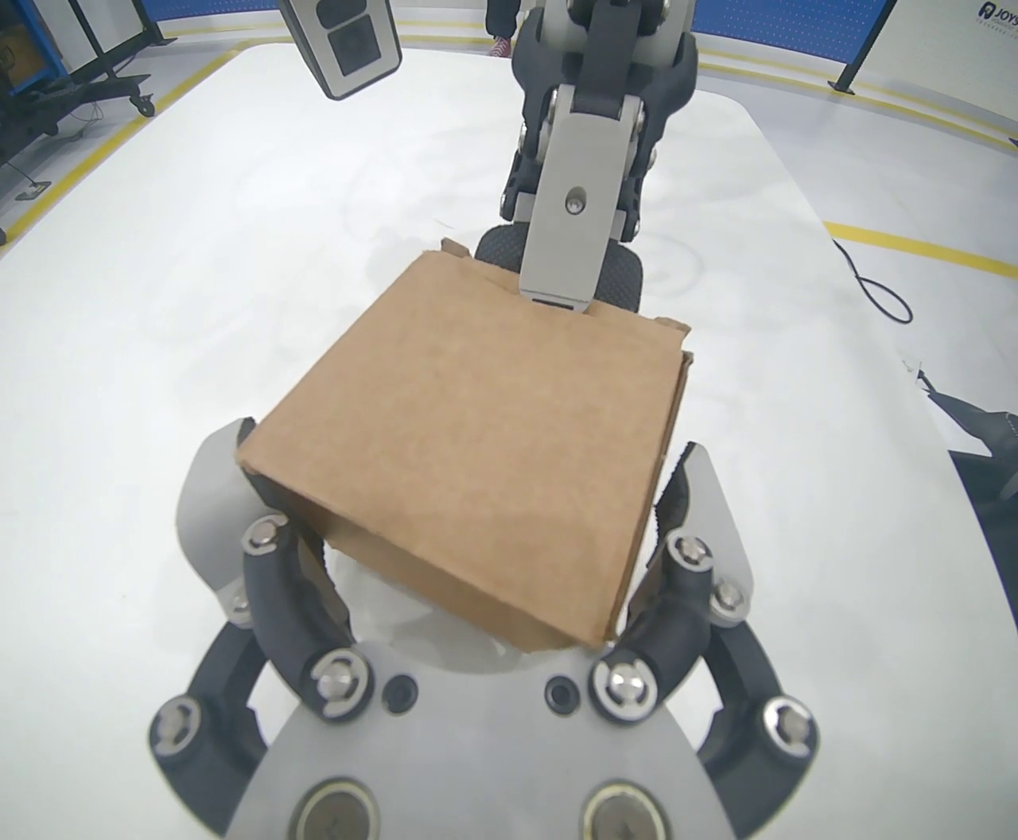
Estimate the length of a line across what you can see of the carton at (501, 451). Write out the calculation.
True span ≈ 8.6 cm
Endpoints: (300, 380), (652, 504)
Span in pixels = sqrt((652 - 300)^2 + (504 - 380)^2) = 373 px
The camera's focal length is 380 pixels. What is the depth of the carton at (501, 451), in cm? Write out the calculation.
Distance from the camera = focal length * true span / span in pixels = 380 * 8.6 / 373 = 8.8 cm
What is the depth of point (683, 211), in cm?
28.7
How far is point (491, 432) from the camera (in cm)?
8.6
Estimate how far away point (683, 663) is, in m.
0.064
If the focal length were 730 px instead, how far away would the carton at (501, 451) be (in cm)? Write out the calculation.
Distance from the camera = focal length * true span / span in pixels = 730 * 8.6 / 373 = 16.8 cm
